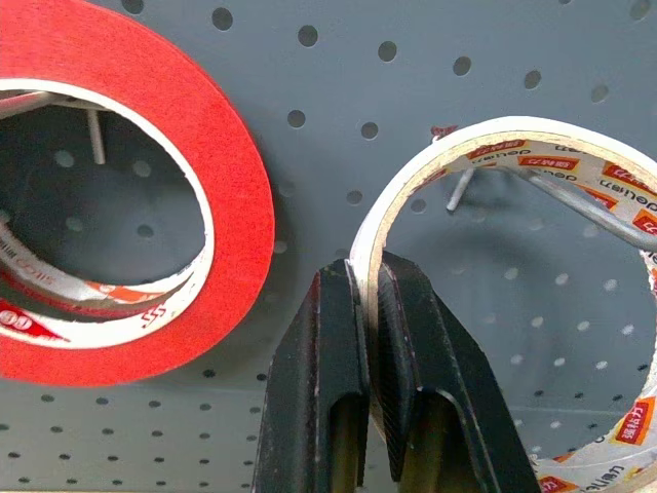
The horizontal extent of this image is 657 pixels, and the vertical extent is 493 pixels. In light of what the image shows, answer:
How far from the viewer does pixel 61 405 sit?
18.5cm

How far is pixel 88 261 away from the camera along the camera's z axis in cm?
14.5

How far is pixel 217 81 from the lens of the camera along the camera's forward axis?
122 mm

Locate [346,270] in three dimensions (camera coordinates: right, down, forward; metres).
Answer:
(0.005, 0.005, 0.081)

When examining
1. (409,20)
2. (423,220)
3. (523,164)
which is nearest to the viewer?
(523,164)

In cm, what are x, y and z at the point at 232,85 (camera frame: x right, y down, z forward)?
(-2.7, -4.9, 12.3)

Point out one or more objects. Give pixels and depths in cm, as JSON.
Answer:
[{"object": "white tape", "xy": [533, 154], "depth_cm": 9.2}]

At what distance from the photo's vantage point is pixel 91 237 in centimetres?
14.3

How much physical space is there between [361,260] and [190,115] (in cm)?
6.0

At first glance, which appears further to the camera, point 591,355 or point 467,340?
point 591,355

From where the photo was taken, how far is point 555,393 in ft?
0.660

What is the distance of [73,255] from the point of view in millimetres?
144

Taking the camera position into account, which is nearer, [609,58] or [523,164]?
[523,164]

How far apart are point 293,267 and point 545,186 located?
0.291 ft

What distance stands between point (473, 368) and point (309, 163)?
9.0 centimetres

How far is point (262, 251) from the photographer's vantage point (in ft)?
0.404

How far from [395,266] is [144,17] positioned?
0.098 meters

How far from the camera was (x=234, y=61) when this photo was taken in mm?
120
